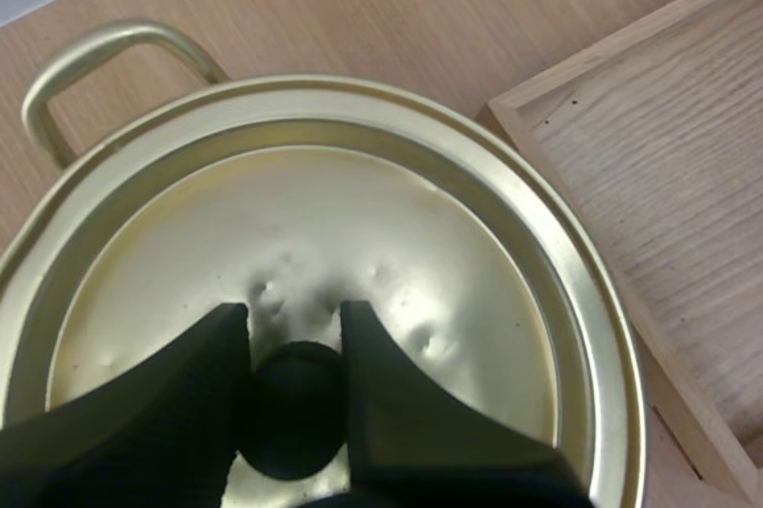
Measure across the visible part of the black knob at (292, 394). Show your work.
Actual size ≈ 2.9 cm
Opposite edges: (292, 342), (292, 480)
Size in pixels = 480 - 342 = 138 px
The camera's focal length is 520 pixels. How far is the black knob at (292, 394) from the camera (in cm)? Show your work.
Distance from the camera = focal length · actual size / size in pixels = 520 · 2.9 / 138 = 10.9 cm
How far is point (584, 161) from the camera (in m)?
0.206
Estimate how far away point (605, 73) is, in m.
0.213
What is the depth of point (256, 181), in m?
0.140
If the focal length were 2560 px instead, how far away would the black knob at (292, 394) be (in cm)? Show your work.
Distance from the camera = focal length · actual size / size in pixels = 2560 · 2.9 / 138 = 53.8 cm
